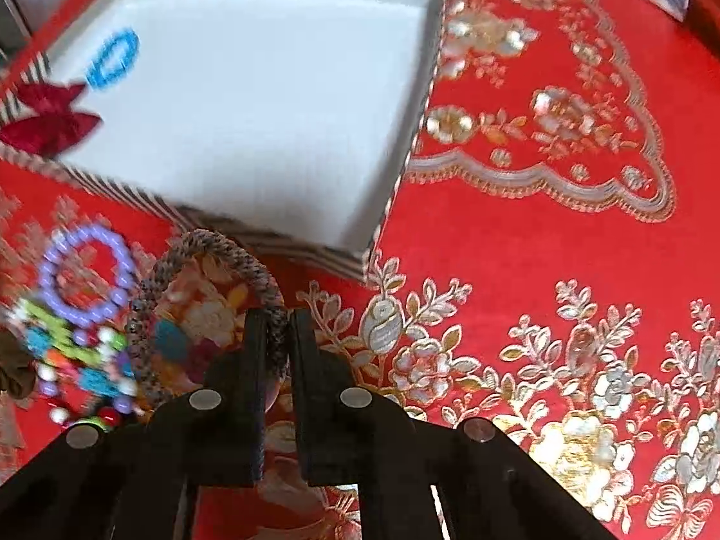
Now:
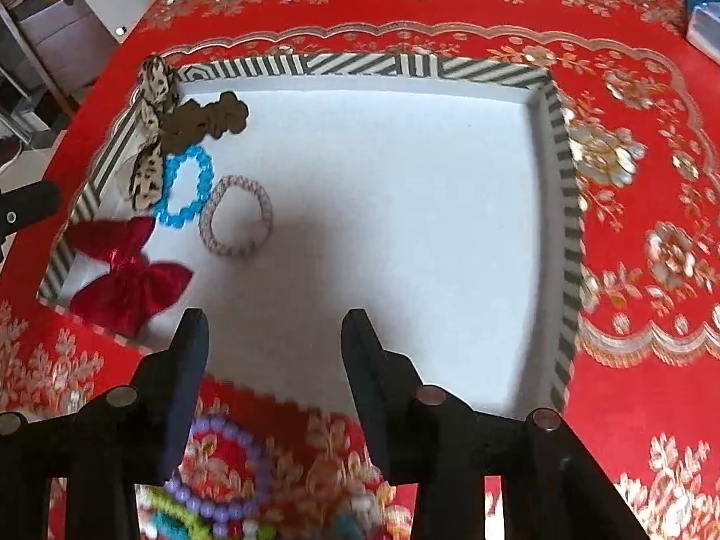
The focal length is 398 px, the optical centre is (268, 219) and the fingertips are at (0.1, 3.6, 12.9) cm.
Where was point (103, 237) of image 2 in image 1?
[41, 93]
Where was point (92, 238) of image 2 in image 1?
[33, 93]
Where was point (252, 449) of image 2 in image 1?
[119, 251]
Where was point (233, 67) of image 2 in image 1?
out of view
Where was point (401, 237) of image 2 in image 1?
[283, 88]
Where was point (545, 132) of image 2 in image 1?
[436, 20]
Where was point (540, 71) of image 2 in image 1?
out of view
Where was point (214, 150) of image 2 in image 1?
[144, 35]
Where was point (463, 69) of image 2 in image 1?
out of view
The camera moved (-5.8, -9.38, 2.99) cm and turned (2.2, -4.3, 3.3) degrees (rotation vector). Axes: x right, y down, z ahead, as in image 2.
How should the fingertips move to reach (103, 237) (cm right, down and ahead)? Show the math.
Same point in image 1: (41, 93)
Lens distortion: too large to triangulate
Depth ≈ 27.1 cm
Right of the camera ≈ -12.0 cm
Down from the camera ≈ 1.2 cm
From the fingertips = (right, down, depth) − fingertips = (-12.0, 1.2, 27.1) − (0.1, 3.6, 12.9) = (-12.1, -2.4, 14.2) cm
Between the fingers? no
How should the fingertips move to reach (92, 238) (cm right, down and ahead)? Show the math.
Same point in image 1: (33, 93)
Lens distortion: too large to triangulate
Depth ≈ 27.0 cm
Right of the camera ≈ -12.8 cm
Down from the camera ≈ 1.3 cm
From the fingertips = (right, down, depth) − fingertips = (-12.8, 1.3, 27.0) − (0.1, 3.6, 12.9) = (-12.9, -2.3, 14.1) cm
Between the fingers? no
